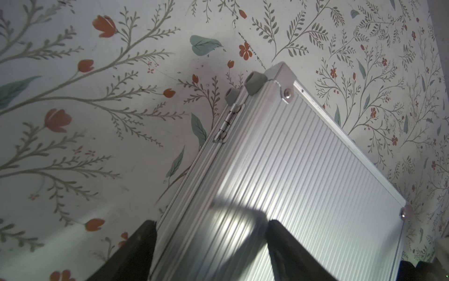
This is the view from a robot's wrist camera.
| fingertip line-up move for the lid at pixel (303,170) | 6.0 cm to the right, 2.2 cm up. |
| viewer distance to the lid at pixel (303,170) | 10.7 cm. |
